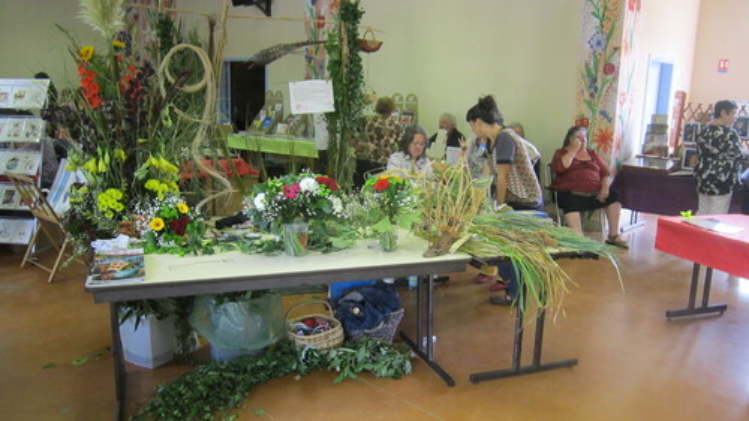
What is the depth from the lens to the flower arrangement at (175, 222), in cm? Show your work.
Edges: (141, 225), (206, 225)
True span across the view ~ 33.0 cm
Span in the image = 206 - 141 = 65 px
Focal length ~ 570 px
Depth = focal length * true span / span in the image = 570 * 33.0 / 65 = 289.4 cm
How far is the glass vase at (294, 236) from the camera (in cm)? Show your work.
Edges: (294, 222), (294, 256)
True span across the view ~ 16.7 cm
Span in the image = 256 - 222 = 34 px
Depth = focal length * true span / span in the image = 570 * 16.7 / 34 = 280.0 cm
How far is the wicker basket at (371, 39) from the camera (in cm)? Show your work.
Edges: (369, 27), (369, 53)
True span across the view ~ 19.6 cm
Span in the image = 53 - 27 = 26 px
Depth = focal length * true span / span in the image = 570 * 19.6 / 26 = 429.7 cm
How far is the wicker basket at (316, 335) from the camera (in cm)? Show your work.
Edges: (286, 333), (344, 333)
True span across the view ~ 31.8 cm
Span in the image = 344 - 286 = 58 px
Depth = focal length * true span / span in the image = 570 * 31.8 / 58 = 312.5 cm
